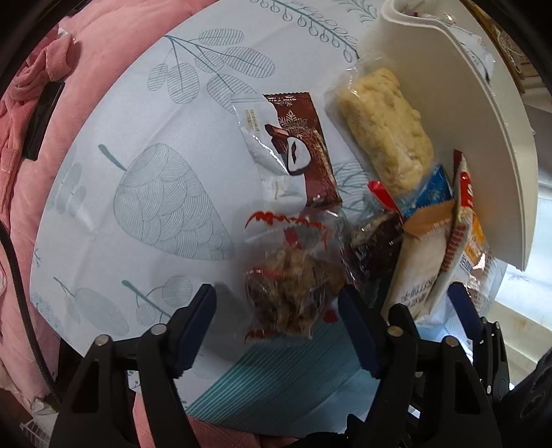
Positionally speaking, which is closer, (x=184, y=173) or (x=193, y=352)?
(x=193, y=352)

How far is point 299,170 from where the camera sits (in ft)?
0.407

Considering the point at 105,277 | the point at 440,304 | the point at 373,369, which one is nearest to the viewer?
the point at 373,369

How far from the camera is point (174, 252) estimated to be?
0.380ft

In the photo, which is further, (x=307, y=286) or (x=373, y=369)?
(x=307, y=286)

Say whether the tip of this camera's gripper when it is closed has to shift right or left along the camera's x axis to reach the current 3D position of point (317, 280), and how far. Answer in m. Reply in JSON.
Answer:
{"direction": "right", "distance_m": 0.024}

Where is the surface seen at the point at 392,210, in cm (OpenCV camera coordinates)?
(7.3, -1.5, 11.7)

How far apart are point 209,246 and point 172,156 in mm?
58

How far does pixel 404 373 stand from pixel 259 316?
80 millimetres

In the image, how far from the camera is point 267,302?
107mm

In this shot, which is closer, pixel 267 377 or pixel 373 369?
pixel 373 369

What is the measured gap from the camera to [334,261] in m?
0.119

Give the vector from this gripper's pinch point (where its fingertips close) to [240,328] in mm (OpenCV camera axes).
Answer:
(-23, 29, 1)

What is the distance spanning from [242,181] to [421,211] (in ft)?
0.351

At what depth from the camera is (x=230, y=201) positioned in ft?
0.390

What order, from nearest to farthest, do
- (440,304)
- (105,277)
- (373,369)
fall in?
(373,369), (105,277), (440,304)

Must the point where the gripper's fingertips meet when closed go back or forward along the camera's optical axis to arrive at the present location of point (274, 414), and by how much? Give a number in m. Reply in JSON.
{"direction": "forward", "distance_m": 0.023}

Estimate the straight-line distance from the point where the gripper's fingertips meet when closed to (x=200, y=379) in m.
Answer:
0.100

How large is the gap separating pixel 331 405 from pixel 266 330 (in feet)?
0.510

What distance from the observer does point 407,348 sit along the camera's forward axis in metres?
0.061

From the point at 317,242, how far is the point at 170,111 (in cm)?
11.9

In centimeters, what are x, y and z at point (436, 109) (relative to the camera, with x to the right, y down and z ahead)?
(11.8, -9.1, 10.1)

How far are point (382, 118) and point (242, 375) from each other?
202mm

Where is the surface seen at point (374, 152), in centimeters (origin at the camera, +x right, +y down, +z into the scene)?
(5.9, -4.8, 10.9)

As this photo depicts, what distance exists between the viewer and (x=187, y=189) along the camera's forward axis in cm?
11.3

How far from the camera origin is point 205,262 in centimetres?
12.1

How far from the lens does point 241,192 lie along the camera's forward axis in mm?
120
